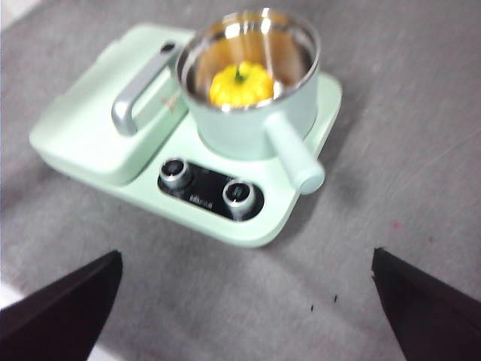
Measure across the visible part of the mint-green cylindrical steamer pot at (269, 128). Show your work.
True span ≈ 14.2 cm
Edge pixels: (187, 104), (316, 100)
Apparent span = √((316 - 187)² + (104 - 100)²) = 129 px
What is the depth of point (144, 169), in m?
0.41
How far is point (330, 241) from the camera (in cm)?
38.6
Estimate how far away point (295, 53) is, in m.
0.38
